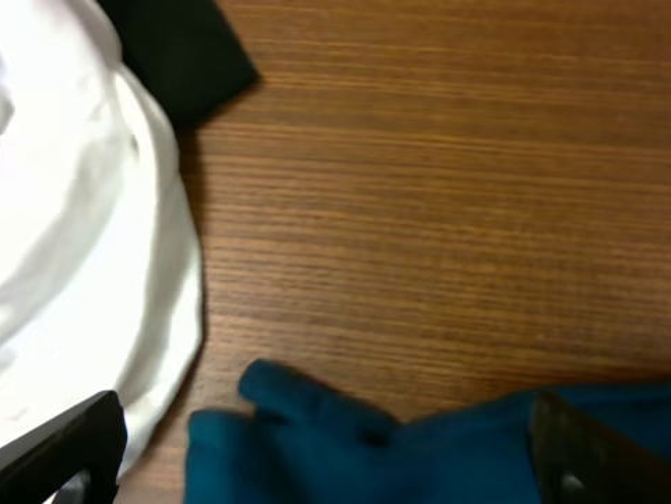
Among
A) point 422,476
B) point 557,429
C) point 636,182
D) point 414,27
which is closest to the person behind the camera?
point 557,429

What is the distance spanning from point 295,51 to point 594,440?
0.161 metres

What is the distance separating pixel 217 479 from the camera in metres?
0.133

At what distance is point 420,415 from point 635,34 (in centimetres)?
16.0

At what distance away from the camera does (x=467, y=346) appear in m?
0.145

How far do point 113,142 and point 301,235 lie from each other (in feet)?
0.224

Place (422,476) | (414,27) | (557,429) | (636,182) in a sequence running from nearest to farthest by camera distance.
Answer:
1. (557,429)
2. (422,476)
3. (636,182)
4. (414,27)

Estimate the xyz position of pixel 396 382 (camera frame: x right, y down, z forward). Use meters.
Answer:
(0.019, 0.041, 0.144)

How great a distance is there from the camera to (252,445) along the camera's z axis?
13.7cm

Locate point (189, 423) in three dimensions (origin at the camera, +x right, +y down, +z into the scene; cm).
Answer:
(-4.7, 5.5, 14.4)

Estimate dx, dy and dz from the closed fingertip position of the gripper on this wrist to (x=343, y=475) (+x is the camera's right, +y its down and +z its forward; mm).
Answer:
(5, 32, 39)

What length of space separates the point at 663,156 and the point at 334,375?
135 millimetres

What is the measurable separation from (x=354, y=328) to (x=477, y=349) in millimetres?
40

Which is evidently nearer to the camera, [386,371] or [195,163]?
[386,371]

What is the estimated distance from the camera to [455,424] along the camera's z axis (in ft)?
0.449

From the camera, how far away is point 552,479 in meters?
0.086

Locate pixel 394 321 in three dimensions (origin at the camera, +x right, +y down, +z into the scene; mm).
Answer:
(19, 23, 149)

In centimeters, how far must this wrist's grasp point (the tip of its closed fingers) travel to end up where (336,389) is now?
5.0

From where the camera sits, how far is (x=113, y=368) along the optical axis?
0.442ft

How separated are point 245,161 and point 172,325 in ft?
0.208

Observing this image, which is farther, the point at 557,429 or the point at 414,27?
the point at 414,27

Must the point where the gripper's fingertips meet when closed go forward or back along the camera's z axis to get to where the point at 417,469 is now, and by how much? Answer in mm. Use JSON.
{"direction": "forward", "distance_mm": 37}

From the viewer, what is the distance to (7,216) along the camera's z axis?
139 mm

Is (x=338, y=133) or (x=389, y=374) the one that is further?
(x=338, y=133)

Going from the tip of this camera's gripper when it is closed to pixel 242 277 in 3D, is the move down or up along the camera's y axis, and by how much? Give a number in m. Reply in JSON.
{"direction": "up", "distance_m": 0.025}

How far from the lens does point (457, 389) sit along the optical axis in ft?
0.467

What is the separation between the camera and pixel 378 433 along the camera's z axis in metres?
0.139
